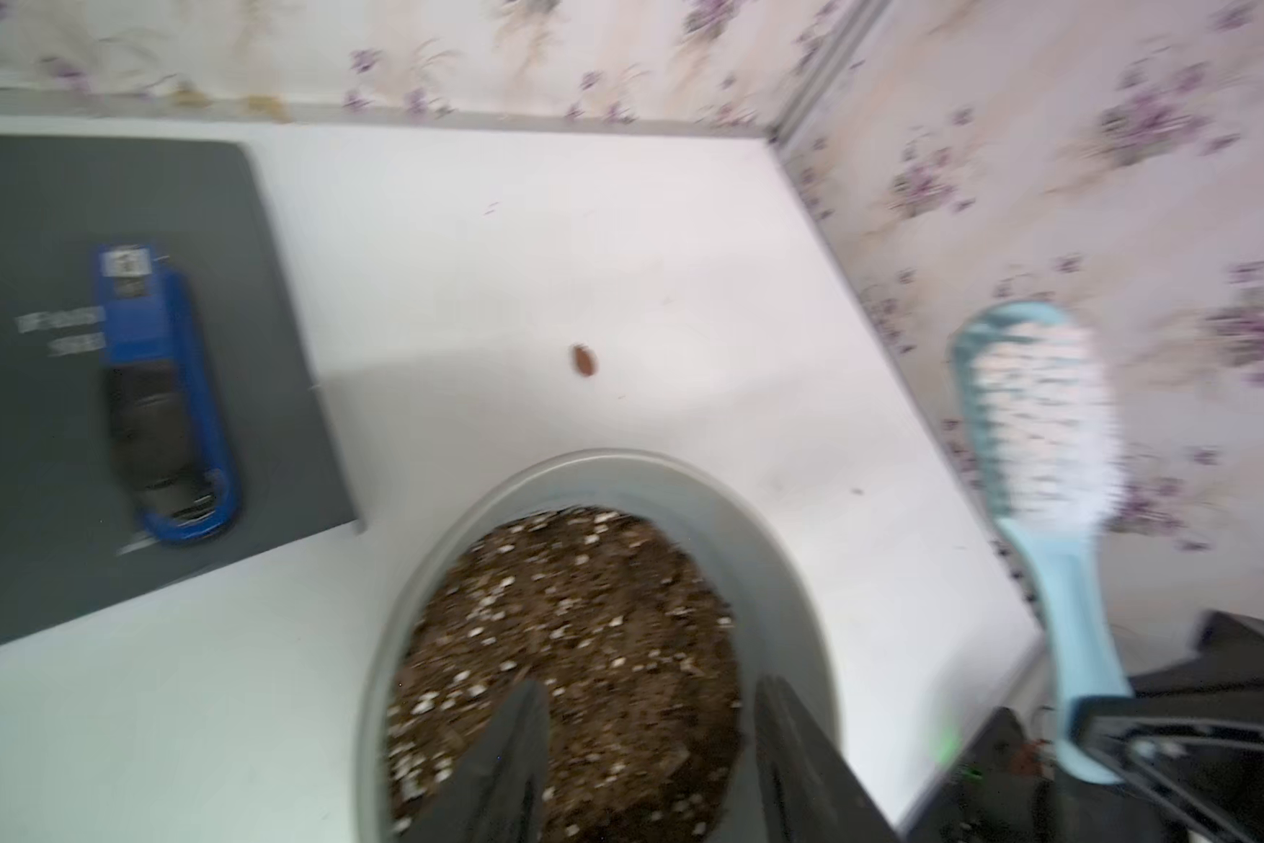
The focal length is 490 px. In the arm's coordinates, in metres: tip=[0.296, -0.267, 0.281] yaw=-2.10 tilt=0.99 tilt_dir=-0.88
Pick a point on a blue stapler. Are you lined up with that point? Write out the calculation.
Blue stapler: pixel (171, 458)
Spot straight below the gripper: (491, 682)
Offset right in the picture ≈ -0.148 m
Offset up in the picture ≈ 0.084 m
Picture right, in the arm's axes = (cos(yaw), sin(yaw)) = (cos(-2.10), sin(-2.10)) = (-0.505, -0.863)
Picture up, in the arm's axes = (-sin(yaw), cos(yaw)) = (0.863, -0.505)
Move = offset right × picture right + offset up × picture up = -0.148 × (-0.505, -0.863) + 0.084 × (0.863, -0.505) = (0.147, 0.085) m
Goal = tip + move = (0.296, -0.267) + (0.147, 0.085) = (0.443, -0.182) m
Length of the move = √(0.147² + 0.085²) = 0.170 m
Lined up (within 0.02 m)? 0.170 ≥ 0.02, so no
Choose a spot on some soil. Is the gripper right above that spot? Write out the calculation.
Soil: pixel (574, 602)
Spot straight below the gripper: (491, 682)
Offset right in the picture ≈ 0.036 m
Offset up in the picture ≈ 0.035 m
Picture right, in the arm's axes = (cos(yaw), sin(yaw)) = (cos(-2.10), sin(-2.10)) = (-0.505, -0.863)
Picture up, in the arm's axes = (-sin(yaw), cos(yaw)) = (0.863, -0.505)
Move = offset right × picture right + offset up × picture up = 0.036 × (-0.505, -0.863) + 0.035 × (0.863, -0.505) = (0.012, -0.049) m
Goal = tip + move = (0.296, -0.267) + (0.012, -0.049) = (0.308, -0.316) m
Length of the move = √(0.012² + (-0.049)²) = 0.050 m
Lined up (within 0.02 m)? 0.050 ≥ 0.02, so no
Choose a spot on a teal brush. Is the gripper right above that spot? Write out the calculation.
Teal brush: pixel (1031, 383)
Spot straight below the gripper: (491, 682)
Offset right in the picture ≈ 0.113 m
Offset up in the picture ≈ 0.080 m
Picture right, in the arm's axes = (cos(yaw), sin(yaw)) = (cos(-2.10), sin(-2.10)) = (-0.505, -0.863)
Picture up, in the arm's axes = (-sin(yaw), cos(yaw)) = (0.863, -0.505)
Move = offset right × picture right + offset up × picture up = 0.113 × (-0.505, -0.863) + 0.080 × (0.863, -0.505) = (0.012, -0.138) m
Goal = tip + move = (0.296, -0.267) + (0.012, -0.138) = (0.308, -0.405) m
Length of the move = √(0.012² + (-0.138)²) = 0.139 m
Lined up (within 0.02 m)? 0.139 ≥ 0.02, so no
